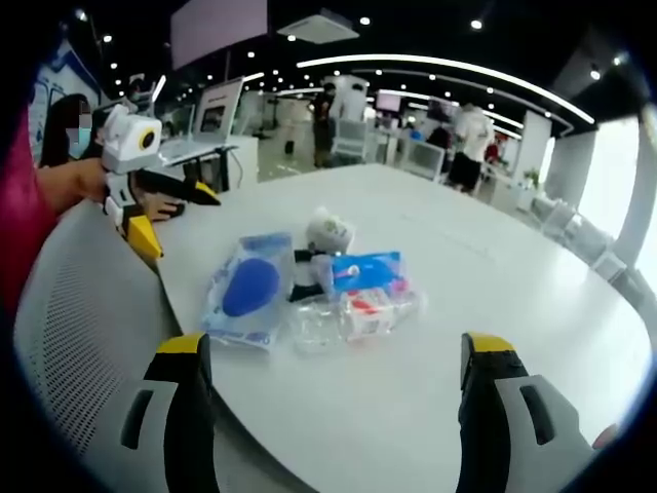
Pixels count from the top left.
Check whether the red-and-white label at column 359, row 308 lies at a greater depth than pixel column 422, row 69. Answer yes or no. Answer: no
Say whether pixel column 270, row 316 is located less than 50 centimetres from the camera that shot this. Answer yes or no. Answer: yes
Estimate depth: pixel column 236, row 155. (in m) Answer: ~1.806 metres
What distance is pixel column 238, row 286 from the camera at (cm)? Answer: ~28.9 centimetres
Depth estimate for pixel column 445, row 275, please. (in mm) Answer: ~378 millimetres
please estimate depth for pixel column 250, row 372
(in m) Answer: ~0.196 metres
